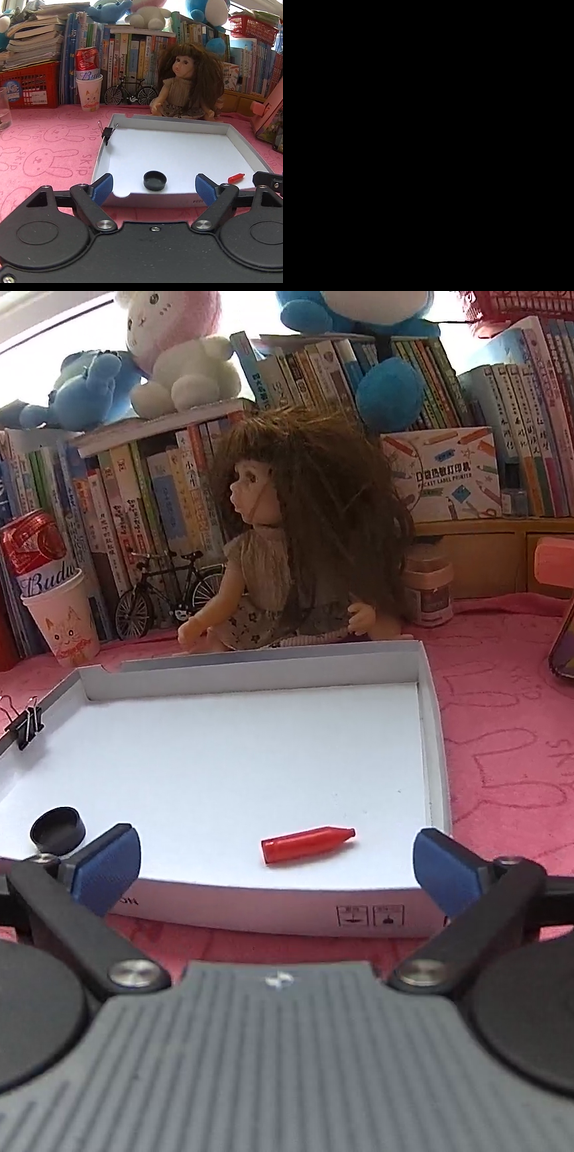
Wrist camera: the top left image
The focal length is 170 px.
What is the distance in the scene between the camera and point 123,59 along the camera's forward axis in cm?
47.7

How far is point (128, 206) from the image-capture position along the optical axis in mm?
201

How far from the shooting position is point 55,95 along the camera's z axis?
464 millimetres

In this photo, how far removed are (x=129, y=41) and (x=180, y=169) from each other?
0.41 meters

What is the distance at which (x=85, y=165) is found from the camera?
10.54 inches

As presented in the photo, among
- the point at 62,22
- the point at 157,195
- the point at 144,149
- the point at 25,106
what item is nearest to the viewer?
the point at 157,195

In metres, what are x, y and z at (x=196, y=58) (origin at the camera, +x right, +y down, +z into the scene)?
(0.135, -0.207, 0.366)

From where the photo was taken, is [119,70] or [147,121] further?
[119,70]

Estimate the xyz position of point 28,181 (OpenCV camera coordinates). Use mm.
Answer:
(-181, 65, 216)

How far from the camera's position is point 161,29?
443 millimetres

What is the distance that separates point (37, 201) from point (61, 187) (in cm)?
15.5

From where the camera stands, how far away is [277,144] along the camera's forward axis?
353 mm

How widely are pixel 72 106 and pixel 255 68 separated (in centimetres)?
68.3

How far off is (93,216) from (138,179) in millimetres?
186

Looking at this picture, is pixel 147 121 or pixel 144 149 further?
pixel 147 121

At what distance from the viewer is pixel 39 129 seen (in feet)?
1.16

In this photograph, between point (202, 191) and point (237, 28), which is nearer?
point (202, 191)

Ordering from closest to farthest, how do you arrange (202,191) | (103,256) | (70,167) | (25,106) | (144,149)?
(103,256), (202,191), (70,167), (144,149), (25,106)

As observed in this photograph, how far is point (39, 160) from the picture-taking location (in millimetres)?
262

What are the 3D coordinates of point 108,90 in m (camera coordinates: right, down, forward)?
(-0.110, -0.162, 0.513)

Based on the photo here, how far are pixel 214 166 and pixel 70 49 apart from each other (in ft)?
1.62

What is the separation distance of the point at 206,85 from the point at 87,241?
1.405ft

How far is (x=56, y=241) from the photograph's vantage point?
47 millimetres
